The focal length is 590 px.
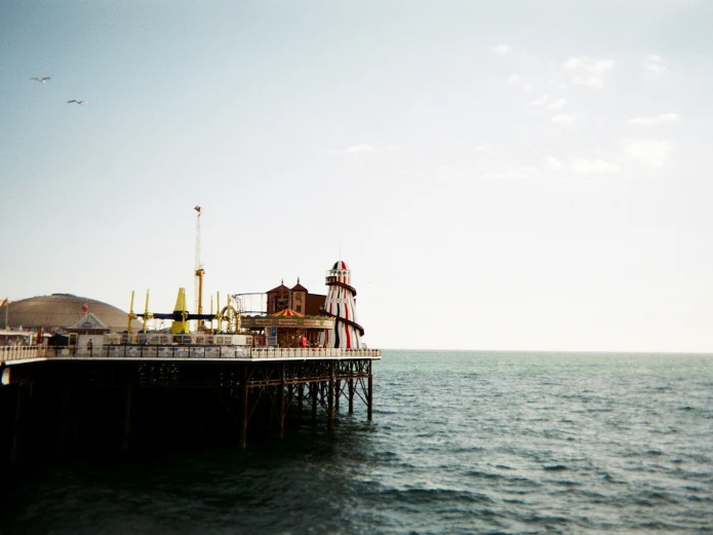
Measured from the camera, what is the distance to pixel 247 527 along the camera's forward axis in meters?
27.9

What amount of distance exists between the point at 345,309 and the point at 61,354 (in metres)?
32.4

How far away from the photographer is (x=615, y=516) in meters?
31.7

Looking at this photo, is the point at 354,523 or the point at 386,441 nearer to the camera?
the point at 354,523

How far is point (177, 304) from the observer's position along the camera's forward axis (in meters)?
57.3

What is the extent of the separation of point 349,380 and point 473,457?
72.7 feet

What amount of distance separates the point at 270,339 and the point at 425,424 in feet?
63.1

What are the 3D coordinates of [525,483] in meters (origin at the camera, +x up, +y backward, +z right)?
(-14.03, -38.60, 11.00)

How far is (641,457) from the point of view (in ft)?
155

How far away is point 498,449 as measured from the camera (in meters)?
50.2

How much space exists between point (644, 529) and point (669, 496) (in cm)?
737

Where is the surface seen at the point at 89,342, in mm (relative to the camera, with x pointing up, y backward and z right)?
(-5747, -45373, -20358)

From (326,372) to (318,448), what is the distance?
15782 mm

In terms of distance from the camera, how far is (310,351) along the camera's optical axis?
170 ft

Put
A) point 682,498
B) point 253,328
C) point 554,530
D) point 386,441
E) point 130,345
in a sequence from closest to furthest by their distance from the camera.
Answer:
point 554,530 → point 682,498 → point 130,345 → point 386,441 → point 253,328

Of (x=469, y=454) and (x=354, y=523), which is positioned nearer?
(x=354, y=523)

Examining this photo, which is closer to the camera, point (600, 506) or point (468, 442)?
point (600, 506)

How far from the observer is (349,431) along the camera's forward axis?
5640cm

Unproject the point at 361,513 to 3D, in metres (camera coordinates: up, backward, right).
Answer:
(-12.95, -31.19, 0.27)

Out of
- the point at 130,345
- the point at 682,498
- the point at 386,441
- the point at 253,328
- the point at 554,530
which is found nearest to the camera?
the point at 554,530

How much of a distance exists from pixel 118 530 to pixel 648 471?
35.0 m

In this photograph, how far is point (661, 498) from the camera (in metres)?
35.0

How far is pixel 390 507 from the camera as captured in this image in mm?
32613
